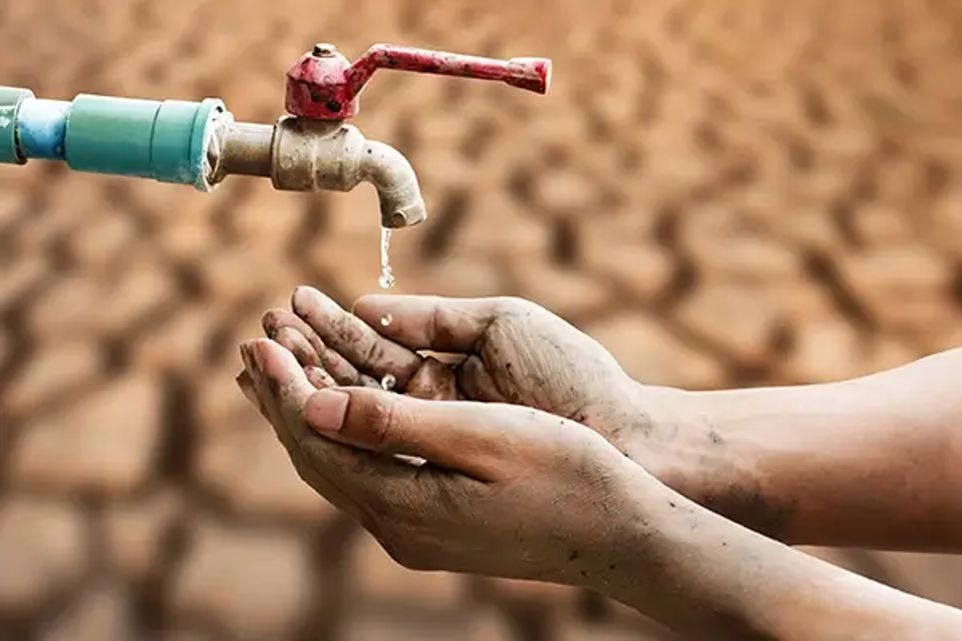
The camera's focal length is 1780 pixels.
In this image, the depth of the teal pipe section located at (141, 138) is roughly 65 cm.
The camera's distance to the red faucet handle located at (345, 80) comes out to 66 cm.
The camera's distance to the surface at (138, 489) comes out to 95 cm.
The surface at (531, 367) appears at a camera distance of 83 cm.
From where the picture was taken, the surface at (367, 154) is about 68 cm away.
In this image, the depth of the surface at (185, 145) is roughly 65 cm.
